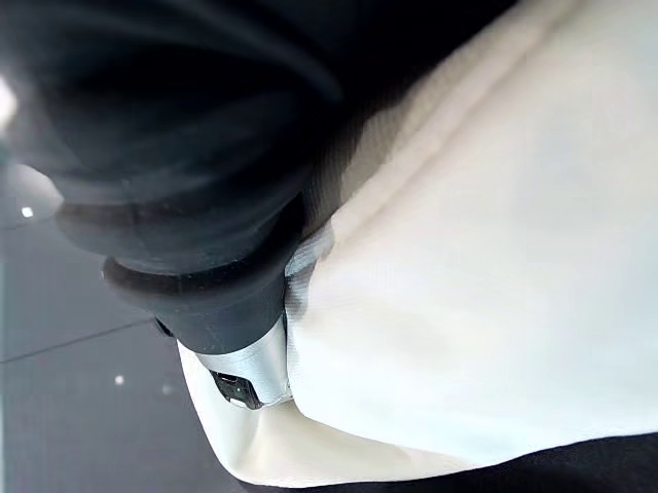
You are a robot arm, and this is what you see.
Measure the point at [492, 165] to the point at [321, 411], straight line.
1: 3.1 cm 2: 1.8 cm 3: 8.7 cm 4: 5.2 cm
3
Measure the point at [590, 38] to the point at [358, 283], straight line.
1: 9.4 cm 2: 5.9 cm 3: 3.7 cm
2
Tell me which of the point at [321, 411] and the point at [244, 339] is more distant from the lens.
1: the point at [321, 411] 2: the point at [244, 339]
1
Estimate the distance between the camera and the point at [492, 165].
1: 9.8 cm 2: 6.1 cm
2
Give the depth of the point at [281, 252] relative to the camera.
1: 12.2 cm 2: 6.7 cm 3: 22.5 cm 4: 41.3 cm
2
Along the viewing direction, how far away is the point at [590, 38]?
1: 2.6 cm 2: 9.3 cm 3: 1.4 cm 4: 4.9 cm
4
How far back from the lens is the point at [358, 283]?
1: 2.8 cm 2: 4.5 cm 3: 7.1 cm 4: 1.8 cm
3
